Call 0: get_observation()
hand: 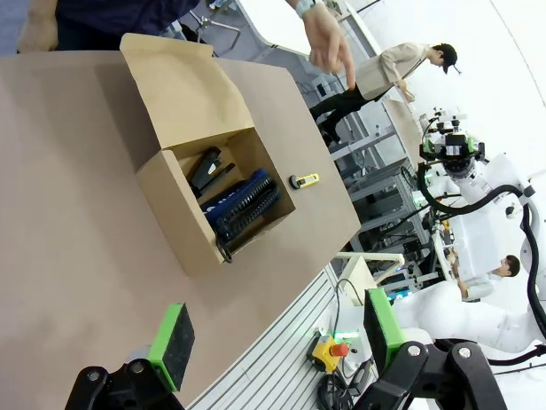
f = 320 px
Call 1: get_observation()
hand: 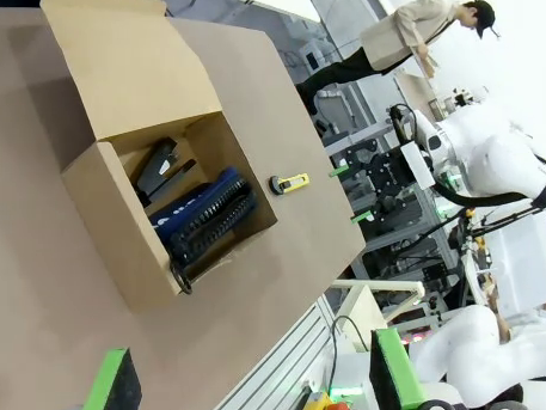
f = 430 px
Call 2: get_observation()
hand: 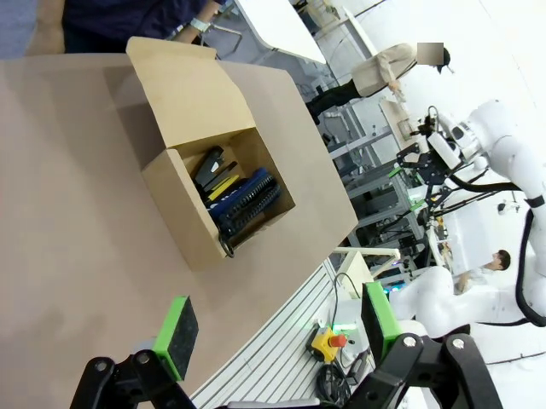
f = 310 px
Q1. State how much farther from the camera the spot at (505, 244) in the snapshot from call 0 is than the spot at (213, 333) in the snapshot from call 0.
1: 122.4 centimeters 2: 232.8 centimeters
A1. 2

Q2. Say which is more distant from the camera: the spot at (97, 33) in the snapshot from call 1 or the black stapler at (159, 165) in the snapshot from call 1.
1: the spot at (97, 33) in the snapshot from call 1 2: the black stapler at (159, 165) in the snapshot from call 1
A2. 2

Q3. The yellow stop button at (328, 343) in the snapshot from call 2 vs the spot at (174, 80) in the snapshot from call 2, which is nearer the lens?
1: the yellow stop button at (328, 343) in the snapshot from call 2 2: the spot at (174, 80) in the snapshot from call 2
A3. 2

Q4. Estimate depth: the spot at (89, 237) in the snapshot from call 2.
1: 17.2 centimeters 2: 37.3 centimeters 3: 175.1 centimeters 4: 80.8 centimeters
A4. 2

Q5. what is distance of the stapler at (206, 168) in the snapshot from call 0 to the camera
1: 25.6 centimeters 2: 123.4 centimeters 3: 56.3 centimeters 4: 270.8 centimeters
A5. 3

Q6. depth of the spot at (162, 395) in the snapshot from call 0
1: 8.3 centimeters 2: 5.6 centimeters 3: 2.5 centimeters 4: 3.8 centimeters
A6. 1

